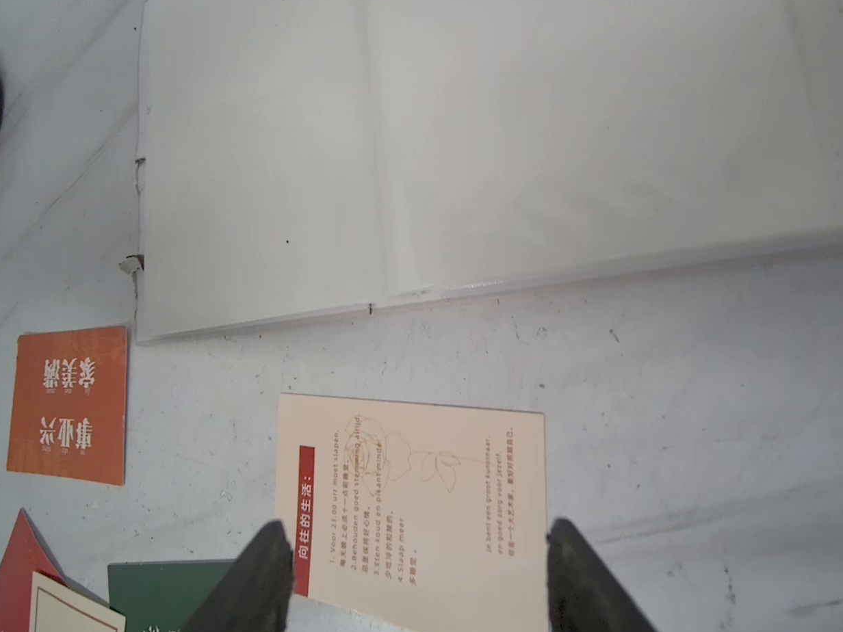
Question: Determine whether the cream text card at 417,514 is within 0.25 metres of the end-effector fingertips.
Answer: Yes.

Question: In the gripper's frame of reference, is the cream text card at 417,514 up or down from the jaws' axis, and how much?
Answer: Down 0.096 metres.

